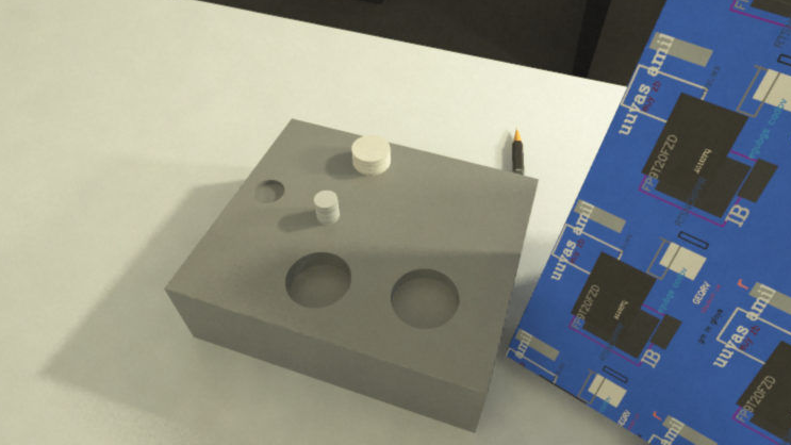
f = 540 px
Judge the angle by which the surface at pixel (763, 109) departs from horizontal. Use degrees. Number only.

63

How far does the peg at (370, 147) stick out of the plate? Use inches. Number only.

0.5

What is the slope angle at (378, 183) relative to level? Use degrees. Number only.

0

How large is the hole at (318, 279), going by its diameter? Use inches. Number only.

1.4

